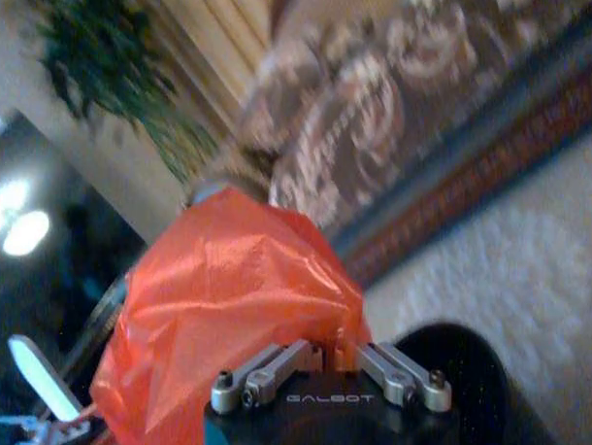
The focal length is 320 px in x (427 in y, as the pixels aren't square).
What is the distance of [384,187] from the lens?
0.75 meters

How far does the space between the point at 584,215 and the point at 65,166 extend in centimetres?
267.8

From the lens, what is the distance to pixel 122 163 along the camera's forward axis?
233.1 centimetres

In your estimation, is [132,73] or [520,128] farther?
[132,73]

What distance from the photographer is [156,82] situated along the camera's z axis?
2033 mm

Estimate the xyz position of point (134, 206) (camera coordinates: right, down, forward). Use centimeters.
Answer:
(-117.5, -8.7, 232.2)

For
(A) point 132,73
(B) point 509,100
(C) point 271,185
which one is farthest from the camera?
(A) point 132,73

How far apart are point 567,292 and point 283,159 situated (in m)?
0.68

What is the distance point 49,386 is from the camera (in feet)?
4.88

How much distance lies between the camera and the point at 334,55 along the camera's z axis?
1.22 metres

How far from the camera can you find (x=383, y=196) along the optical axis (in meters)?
0.79

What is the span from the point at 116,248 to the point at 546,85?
243.3 cm

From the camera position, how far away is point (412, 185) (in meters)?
0.82

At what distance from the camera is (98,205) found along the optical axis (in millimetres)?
2244

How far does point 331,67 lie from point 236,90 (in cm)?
156.1

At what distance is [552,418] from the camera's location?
48.6cm

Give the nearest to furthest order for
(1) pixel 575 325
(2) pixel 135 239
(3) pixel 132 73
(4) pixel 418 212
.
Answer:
1. (1) pixel 575 325
2. (4) pixel 418 212
3. (3) pixel 132 73
4. (2) pixel 135 239

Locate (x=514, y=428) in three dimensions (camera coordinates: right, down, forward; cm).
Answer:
(20.6, 14.6, 28.7)

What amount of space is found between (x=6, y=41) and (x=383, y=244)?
2.63 metres

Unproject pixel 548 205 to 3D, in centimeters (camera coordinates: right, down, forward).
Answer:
(57.2, -2.9, 69.6)

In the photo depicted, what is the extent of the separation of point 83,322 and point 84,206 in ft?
1.93

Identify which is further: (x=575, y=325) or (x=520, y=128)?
(x=520, y=128)

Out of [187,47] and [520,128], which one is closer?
[520,128]
